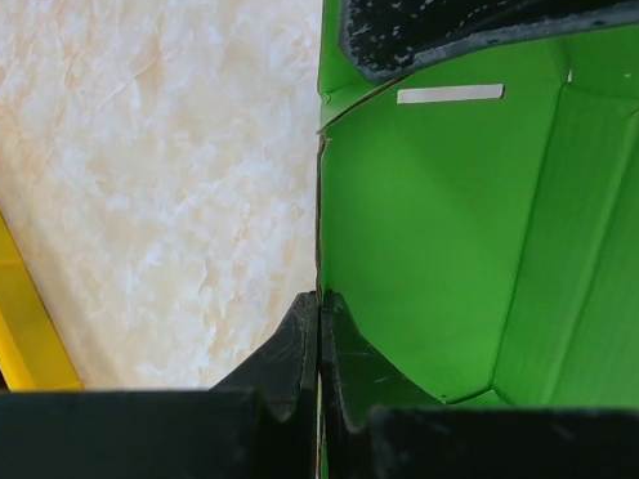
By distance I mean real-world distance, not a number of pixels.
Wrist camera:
Estimate the distance that separates the spot at pixel (255, 321) and the spot at pixel (14, 225). Answer: 27.0cm
What's the depth to the spot at pixel (14, 225)? Answer: 46.0cm
How far does the spot at pixel (625, 361) sit from the spot at pixel (380, 61)? Answer: 12.3cm
Estimate how far the spot at pixel (401, 125) lies from the spot at pixel (620, 63) in the physical scene. Answer: 6.1cm
Which lies at a shorter distance from the camera: the spot at pixel (380, 61) or the spot at pixel (401, 125)? Answer: The spot at pixel (380, 61)
